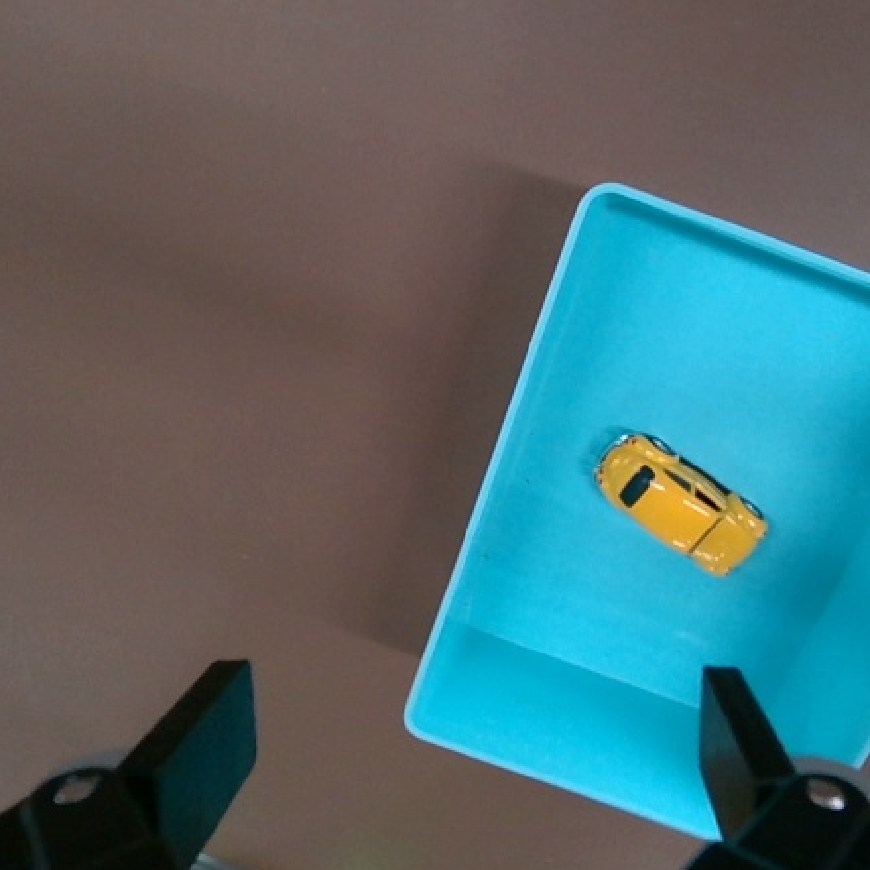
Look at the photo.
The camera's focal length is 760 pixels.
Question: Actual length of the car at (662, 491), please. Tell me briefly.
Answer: Estimated 106mm.

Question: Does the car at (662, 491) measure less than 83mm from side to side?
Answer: Yes.

